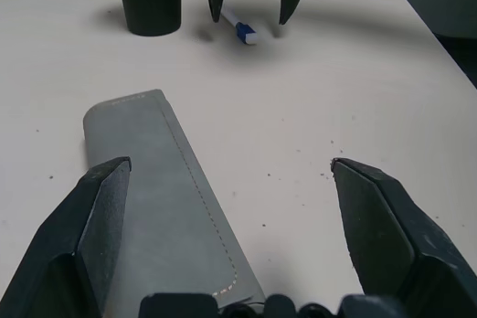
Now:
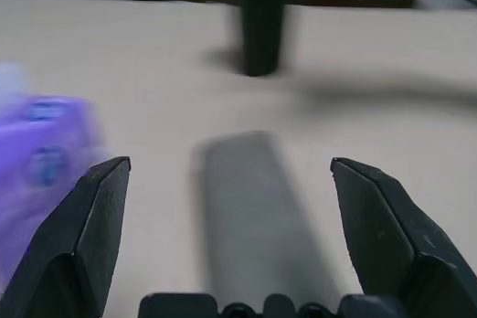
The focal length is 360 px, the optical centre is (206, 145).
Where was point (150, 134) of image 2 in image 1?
[32, 108]
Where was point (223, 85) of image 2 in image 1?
[114, 48]
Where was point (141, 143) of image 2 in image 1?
[22, 119]
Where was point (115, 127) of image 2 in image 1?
out of view
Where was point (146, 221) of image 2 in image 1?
[32, 206]
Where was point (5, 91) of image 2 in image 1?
out of view
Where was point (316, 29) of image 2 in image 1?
out of view
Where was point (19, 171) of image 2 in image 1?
out of view
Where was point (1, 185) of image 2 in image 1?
out of view
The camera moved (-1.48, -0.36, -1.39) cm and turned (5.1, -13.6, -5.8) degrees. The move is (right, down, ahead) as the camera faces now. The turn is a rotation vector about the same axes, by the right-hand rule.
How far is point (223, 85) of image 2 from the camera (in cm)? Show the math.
Same point in image 1: (114, 48)
Lens distortion: small
With the camera's turn undone = (114, 48) rotated by (-5.1, 13.6, 5.8) degrees = (210, 80)
Disparity in x = 210 - 223 = -13 px
Pixels from centre = 210 - 206 = 4 px
Depth = (focal length * move right - pixels from centre * move ahead) / disparity = (360 * (-1.48) - 4 * (-1.39)) / (-13) = (-532.8 - (-5.56)) / (-13) = -527.24 / (-13) = 40.6 cm
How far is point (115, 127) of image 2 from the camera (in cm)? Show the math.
Same point in image 1: out of view, so can't triangulate
Depth ≈ 34.0 cm
